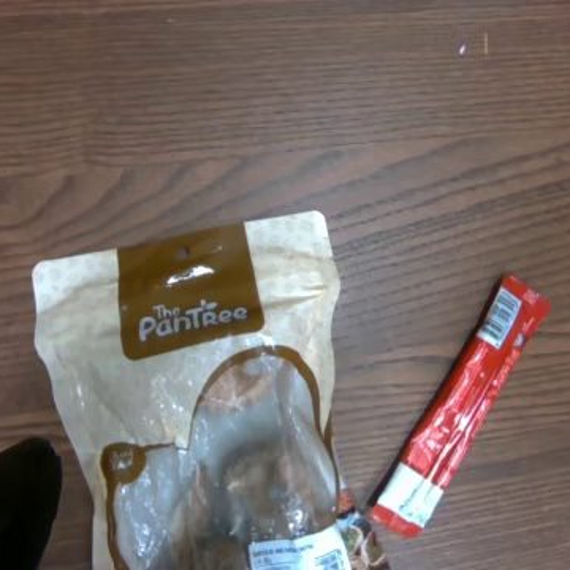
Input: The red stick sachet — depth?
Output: 28.6 centimetres.
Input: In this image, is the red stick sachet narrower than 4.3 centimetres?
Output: Yes.
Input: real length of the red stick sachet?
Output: 15.6 centimetres.
